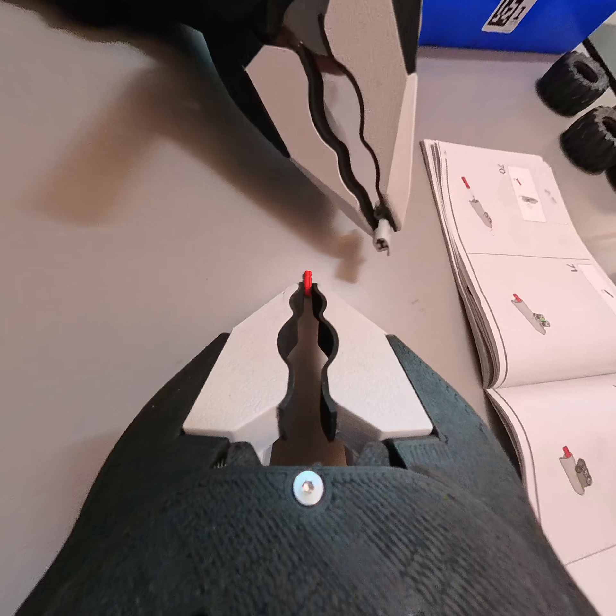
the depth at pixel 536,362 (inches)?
Roughly 6.3 inches from the viewpoint.
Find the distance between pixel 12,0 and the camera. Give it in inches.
The depth is 6.6 inches.
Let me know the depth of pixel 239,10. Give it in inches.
It's roughly 4.2 inches from the lens.
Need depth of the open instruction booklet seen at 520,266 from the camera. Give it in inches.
It's about 7.4 inches away.
